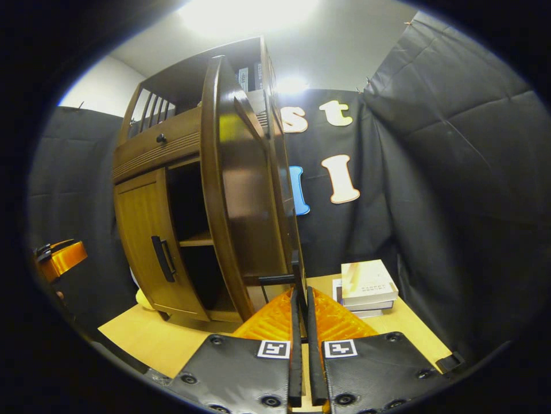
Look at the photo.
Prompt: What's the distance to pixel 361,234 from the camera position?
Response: 102 cm.

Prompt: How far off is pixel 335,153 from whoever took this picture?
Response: 105 cm.

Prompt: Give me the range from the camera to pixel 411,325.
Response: 31 cm.

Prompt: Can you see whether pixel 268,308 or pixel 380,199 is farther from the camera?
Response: Pixel 380,199.

